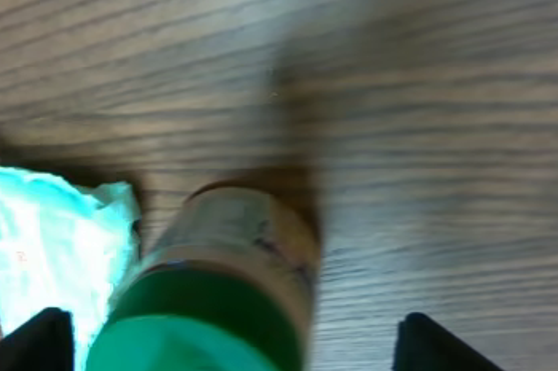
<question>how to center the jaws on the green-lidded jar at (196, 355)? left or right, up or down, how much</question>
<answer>Left by 1.2 cm; down by 4.2 cm.</answer>
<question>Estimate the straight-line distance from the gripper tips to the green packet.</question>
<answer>About 13.3 cm.</answer>
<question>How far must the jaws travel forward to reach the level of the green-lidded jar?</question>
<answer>About 3.5 cm.</answer>
